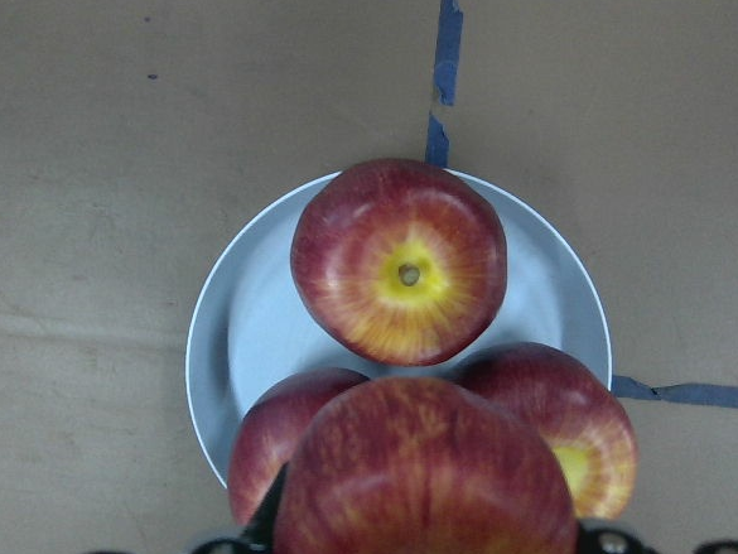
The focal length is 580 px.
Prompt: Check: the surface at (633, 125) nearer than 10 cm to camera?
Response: no

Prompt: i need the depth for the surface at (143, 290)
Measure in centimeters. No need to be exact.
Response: 27 cm

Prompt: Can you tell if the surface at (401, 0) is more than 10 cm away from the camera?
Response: yes

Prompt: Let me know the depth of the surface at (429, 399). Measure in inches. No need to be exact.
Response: 5 in

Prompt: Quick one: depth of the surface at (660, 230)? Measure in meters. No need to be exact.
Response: 0.26 m

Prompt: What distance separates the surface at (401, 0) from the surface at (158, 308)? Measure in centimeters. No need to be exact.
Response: 18 cm

